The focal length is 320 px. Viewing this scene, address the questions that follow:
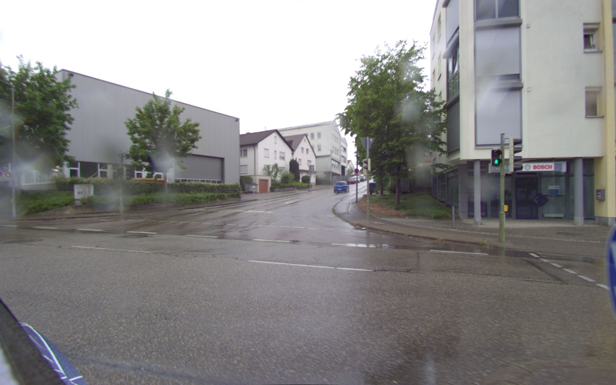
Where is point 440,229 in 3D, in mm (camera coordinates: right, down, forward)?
(6042, 1610, 14031)

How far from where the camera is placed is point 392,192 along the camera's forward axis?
30.7m

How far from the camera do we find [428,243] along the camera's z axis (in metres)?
11.4

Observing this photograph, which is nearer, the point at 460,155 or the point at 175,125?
the point at 460,155

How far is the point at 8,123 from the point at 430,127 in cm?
2609

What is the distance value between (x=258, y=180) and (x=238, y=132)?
771 cm

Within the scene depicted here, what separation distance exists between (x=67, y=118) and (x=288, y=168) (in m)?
40.5

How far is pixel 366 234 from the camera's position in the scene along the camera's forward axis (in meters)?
13.7

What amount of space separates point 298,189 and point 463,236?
136 feet

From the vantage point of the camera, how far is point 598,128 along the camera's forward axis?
13519mm

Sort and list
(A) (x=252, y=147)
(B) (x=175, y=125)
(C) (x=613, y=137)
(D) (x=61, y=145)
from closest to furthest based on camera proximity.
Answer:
1. (C) (x=613, y=137)
2. (D) (x=61, y=145)
3. (B) (x=175, y=125)
4. (A) (x=252, y=147)

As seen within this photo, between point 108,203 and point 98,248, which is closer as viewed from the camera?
point 98,248

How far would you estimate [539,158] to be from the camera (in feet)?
45.5

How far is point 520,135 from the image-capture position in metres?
14.0

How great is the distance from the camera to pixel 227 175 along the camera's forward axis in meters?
45.5

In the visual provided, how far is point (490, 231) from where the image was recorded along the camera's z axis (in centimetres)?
1324

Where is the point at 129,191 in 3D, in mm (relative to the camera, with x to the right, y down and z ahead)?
(-13246, -35, 24430)

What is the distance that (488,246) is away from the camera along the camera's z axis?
10.2 m

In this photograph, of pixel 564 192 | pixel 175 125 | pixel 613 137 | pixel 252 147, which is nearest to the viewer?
pixel 613 137

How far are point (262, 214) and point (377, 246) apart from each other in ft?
39.3

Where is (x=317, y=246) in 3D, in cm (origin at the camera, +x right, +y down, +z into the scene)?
(45, 169, 1014)

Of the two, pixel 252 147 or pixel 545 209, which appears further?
pixel 252 147

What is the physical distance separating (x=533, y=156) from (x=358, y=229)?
319 inches
